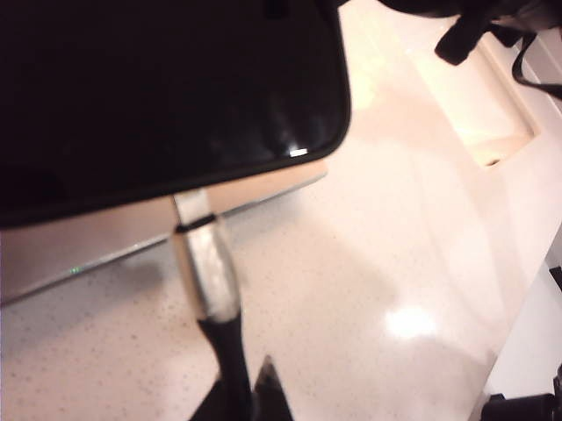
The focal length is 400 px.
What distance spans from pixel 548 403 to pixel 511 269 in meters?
0.15

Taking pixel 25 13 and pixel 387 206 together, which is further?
pixel 387 206

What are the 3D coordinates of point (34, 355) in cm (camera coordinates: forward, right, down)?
(14.7, -9.3, 5.3)

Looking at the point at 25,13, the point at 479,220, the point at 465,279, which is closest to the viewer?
the point at 25,13

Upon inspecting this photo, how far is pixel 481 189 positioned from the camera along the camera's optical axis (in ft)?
1.61

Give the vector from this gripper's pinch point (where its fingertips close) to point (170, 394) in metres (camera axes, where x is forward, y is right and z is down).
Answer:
(0.075, -0.041, 0.040)

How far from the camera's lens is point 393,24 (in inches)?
21.90

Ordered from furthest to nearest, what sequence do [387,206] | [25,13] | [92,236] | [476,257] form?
[476,257] > [387,206] > [92,236] > [25,13]

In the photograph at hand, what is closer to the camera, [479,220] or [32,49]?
[32,49]

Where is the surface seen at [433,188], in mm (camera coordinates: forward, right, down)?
(409, 148, -24)

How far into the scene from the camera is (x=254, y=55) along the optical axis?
0.238 ft

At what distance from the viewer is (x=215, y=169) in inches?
2.73

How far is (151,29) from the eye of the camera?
0.06 metres

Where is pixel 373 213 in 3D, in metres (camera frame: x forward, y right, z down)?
(0.324, 0.069, 0.002)

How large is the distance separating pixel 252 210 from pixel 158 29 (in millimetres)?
183

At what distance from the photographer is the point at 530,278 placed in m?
0.46

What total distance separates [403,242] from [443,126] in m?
0.24

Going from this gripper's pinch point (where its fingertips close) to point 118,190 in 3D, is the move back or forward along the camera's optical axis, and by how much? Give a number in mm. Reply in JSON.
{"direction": "back", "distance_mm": 35}

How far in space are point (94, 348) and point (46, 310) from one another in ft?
0.08

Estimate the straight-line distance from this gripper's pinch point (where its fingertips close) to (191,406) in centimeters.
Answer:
9.7

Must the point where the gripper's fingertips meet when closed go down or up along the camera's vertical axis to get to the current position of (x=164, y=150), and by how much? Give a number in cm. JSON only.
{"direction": "up", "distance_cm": 4.8}

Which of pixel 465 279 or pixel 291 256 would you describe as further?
pixel 465 279

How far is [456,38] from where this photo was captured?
143mm

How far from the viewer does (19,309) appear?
0.15m

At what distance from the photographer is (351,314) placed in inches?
10.14

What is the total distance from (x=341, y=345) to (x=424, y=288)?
11.3cm
